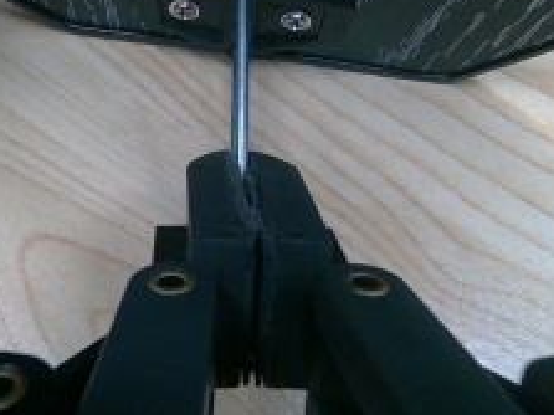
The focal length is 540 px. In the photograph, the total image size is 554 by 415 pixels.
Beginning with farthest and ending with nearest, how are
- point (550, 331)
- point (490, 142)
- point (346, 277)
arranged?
point (490, 142) → point (550, 331) → point (346, 277)

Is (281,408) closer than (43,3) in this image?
Yes

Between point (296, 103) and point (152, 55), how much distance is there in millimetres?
39

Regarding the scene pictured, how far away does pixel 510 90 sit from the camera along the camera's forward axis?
0.481 feet

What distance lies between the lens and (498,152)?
136 millimetres

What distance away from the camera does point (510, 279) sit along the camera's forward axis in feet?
0.395

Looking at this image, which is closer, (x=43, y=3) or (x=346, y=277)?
(x=346, y=277)

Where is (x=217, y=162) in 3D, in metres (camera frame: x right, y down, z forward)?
(-0.011, -0.008, 0.094)

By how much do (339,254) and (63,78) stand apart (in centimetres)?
8.4

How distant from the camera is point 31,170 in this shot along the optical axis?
11.3 cm

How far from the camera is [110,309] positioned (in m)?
0.102

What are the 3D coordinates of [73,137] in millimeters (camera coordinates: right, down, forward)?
(-47, -16, 118)

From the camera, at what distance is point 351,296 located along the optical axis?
0.233ft

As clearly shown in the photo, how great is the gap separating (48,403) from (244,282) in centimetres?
3.1

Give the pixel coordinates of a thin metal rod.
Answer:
(239, 70)

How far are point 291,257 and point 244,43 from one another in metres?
0.041

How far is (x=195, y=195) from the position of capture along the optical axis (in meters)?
0.084

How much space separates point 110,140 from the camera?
120 millimetres
